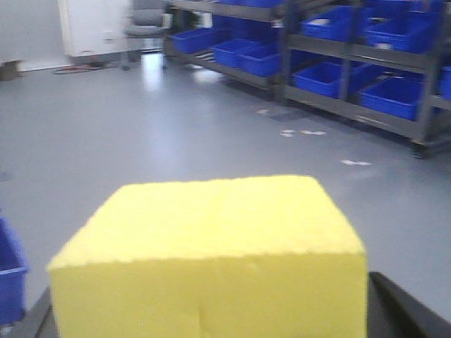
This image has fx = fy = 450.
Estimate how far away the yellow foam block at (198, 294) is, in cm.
7.5
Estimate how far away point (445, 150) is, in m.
2.554
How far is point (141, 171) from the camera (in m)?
2.494
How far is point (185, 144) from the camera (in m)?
2.805
